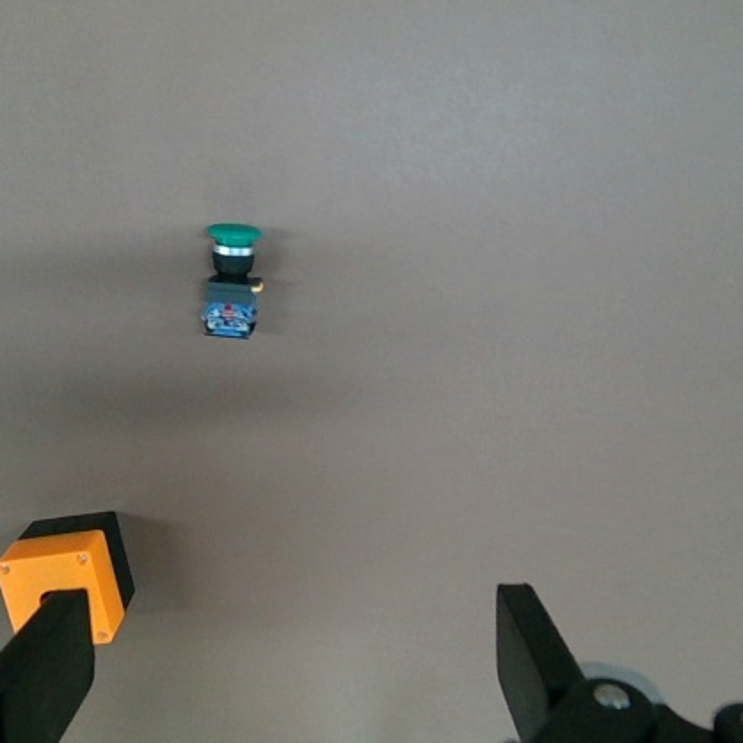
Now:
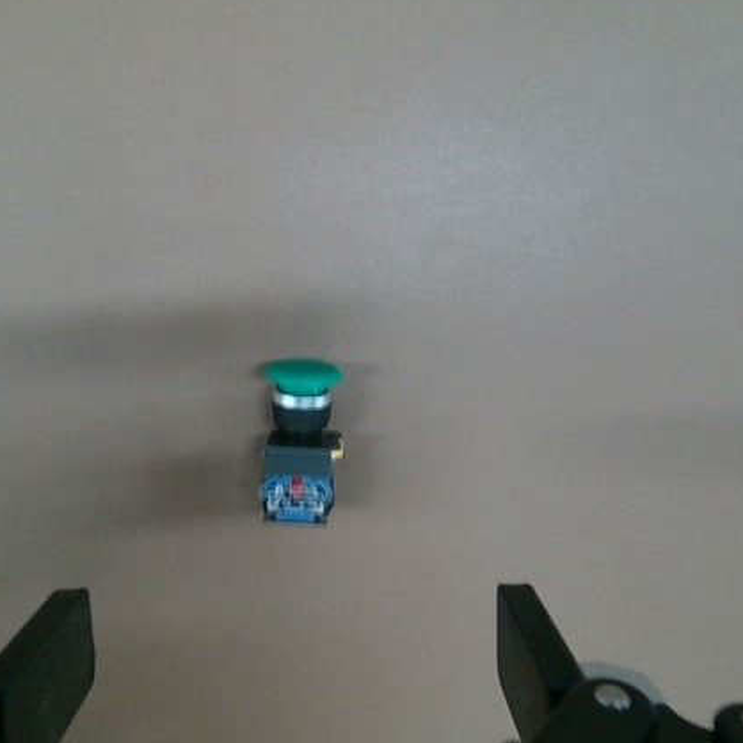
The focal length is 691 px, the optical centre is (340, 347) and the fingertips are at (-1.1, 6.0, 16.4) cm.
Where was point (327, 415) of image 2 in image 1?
[251, 261]
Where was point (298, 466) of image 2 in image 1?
[229, 297]
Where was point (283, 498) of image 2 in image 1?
[218, 319]
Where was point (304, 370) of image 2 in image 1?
[236, 229]
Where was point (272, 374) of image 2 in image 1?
[214, 232]
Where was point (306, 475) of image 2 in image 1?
[234, 303]
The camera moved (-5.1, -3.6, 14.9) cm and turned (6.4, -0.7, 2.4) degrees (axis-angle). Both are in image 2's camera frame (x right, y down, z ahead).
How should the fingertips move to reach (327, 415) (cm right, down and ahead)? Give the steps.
Match in image 1: (251, 261)
Lens distortion: small
Corrected for the turn = (251, 261) rotated by (-6.4, 0.7, -2.4) degrees = (258, 342)
Disparity in y = 342 − 415 = -73 px
Pixels from centre = 342 − 347 = -5 px
Depth = (focal length × move down − pixels from centre × move ahead) ÷ disparity = (691 × (-3.6) − (-5) × 14.9) ÷ (-73) = (-2487.6 − (-74.5)) ÷ (-73) = -2413.1 ÷ (-73) = 33.1 cm
Right of the camera = (x − centre x) × depth ÷ focal length = (327 − 340) × 33.1 ÷ 691 = -0.6 cm
Down from the camera = (y − centre y) × depth ÷ focal length = (415 − 347) × 33.1 ÷ 691 = 3.3 cm
Offset = (right, down, depth) − fingertips = (-0.6, 3.3, 33.1) − (-1.1, 6.0, 16.4) = (0.5, -2.7, 16.7) cm
If I closed now, would that point be between the fingertips? no
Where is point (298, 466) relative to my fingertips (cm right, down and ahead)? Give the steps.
Match in image 1: (229, 297)
Lens distortion: small
Corrected for the turn = (229, 297) rotated by (-6.4, 0.7, -2.4) degrees = (237, 379)
Disparity in y = 379 − 466 = -87 px
Pixels from centre = 379 − 347 = 32 px
Depth = (focal length × move down − pixels from centre × move ahead) ÷ disparity = (691 × (-3.6) − 32 × 14.9) ÷ (-87) = (-2487.6 − 476.8) ÷ (-87) = -2964.4 ÷ (-87) = 34.1 cm
Right of the camera = (x − centre x) × depth ÷ focal length = (298 − 340) × 34.1 ÷ 691 = -2.1 cm
Down from the camera = (y − centre y) × depth ÷ focal length = (466 − 347) × 34.1 ÷ 691 = 5.9 cm
Offset = (right, down, depth) − fingertips = (-2.1, 5.9, 34.1) − (-1.1, 6.0, 16.4) = (-1.0, -0.1, 17.7) cm
If I closed now, would that point be between the fingertips? no
